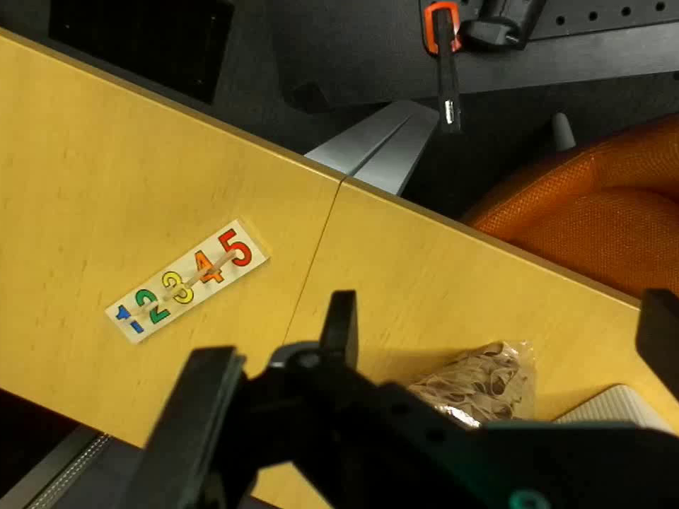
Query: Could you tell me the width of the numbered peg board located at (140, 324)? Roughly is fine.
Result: Maybe 5 cm.
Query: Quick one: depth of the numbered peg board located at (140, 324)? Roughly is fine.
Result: Depth: 61 cm.
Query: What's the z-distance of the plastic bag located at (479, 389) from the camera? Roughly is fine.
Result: It's about 48 cm away.
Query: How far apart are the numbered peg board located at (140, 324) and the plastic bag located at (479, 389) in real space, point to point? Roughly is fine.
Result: Estimated: 40 cm.
